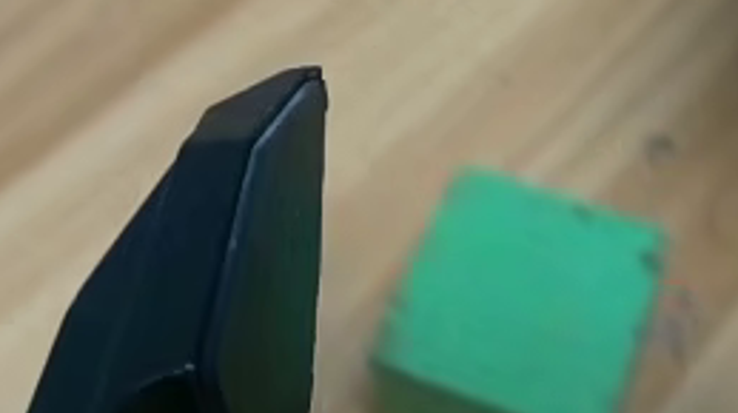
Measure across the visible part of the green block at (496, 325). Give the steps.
True size ≈ 4.0 cm
Opposite edges: (400, 293), (632, 371)
Size in the image = sqrt((632 - 400)^2 + (371 - 293)^2) = 245 px
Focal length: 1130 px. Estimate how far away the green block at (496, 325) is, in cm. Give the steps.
Depth = focal length * true size / size in the image = 1130 * 4.0 / 245 = 18.4 cm
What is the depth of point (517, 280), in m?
0.190
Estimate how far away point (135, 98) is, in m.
0.248
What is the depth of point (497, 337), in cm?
18.4
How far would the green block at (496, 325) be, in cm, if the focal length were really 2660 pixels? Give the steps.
Depth = focal length * true size / size in the image = 2660 * 4.0 / 245 = 43.4 cm
